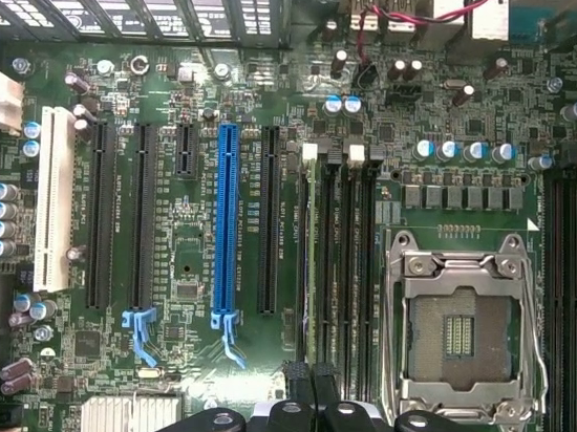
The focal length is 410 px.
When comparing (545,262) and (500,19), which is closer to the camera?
(500,19)

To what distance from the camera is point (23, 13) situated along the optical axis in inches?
7.20

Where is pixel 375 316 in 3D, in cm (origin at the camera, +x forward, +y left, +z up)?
(20.2, -4.3, -4.9)

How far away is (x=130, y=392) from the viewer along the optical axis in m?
0.199

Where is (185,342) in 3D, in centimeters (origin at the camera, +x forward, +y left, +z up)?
(20.1, 5.1, -6.2)

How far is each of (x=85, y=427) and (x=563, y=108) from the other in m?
0.284

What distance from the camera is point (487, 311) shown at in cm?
20.2

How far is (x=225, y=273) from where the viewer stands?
0.197 meters

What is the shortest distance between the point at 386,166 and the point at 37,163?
0.173 m

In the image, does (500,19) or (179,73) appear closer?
(500,19)

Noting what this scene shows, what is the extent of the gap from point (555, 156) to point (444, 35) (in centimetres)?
8.6

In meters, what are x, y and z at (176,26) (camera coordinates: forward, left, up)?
(0.195, 0.053, 0.089)

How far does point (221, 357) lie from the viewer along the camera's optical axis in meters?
0.201

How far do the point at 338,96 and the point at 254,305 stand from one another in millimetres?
113

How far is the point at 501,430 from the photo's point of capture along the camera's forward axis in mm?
201

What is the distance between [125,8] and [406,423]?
0.190 m

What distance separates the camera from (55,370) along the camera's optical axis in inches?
7.82

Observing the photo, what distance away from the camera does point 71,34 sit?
201 millimetres

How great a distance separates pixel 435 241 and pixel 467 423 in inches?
3.56

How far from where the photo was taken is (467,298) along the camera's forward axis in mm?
202
